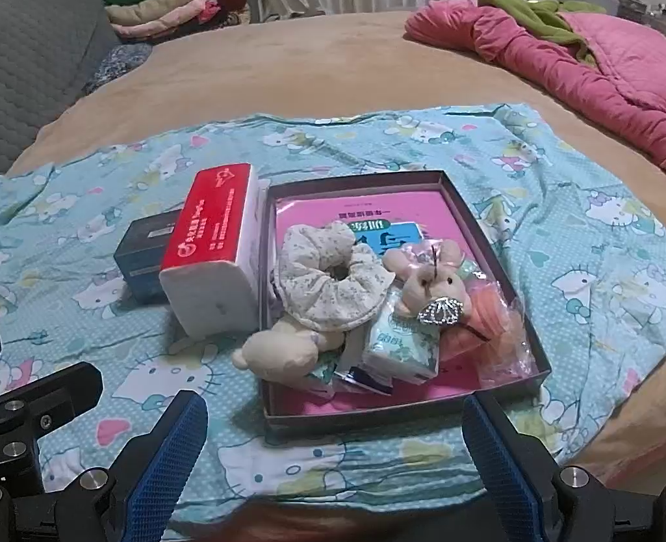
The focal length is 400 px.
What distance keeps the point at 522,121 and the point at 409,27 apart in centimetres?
73.2

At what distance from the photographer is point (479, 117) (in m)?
0.681

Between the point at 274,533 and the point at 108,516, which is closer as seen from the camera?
the point at 108,516

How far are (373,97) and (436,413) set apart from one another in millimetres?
665

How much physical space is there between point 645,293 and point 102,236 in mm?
695

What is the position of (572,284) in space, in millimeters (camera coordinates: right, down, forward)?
(253, 12, 371)

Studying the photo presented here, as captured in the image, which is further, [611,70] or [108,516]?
[611,70]

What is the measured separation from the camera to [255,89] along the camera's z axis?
85.0cm

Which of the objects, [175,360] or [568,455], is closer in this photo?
[568,455]

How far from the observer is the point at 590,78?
674mm

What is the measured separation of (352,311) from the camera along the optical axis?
0.281m

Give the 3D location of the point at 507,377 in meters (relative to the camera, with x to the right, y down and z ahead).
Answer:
(0.138, 0.083, 0.290)

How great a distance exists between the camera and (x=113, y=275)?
449 millimetres

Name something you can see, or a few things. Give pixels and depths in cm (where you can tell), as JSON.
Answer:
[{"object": "floral scrunchie", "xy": [330, 276]}, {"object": "pocket tissue packet", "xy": [405, 351], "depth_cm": 27.3}, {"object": "small plush rabbit", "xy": [434, 270], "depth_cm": 27.4}, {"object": "cream plush toy", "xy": [281, 354], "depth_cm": 25.9}, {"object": "dark shallow tray", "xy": [502, 293]}]

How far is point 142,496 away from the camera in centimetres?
7.1

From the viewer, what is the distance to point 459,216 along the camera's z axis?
449 mm

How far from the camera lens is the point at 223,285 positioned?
1.080 feet

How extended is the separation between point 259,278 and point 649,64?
1.033 m
